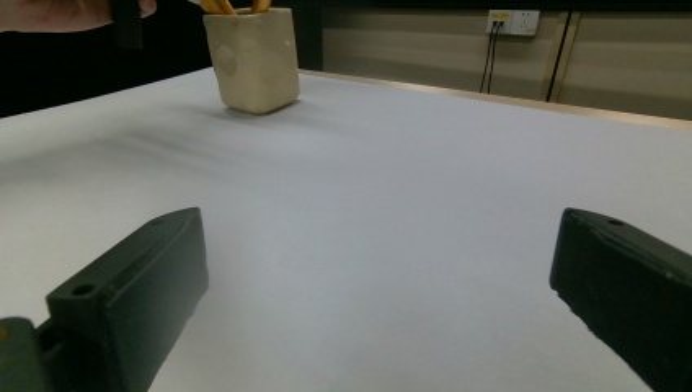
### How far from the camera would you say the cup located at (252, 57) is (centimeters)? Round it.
38 centimeters

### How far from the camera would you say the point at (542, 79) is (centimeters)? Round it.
131 centimeters

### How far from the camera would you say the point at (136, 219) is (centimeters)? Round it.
25 centimeters

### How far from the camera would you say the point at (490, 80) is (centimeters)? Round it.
140 centimeters

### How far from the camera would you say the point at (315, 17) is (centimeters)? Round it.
139 centimeters

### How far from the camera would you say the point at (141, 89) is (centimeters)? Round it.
56 centimeters

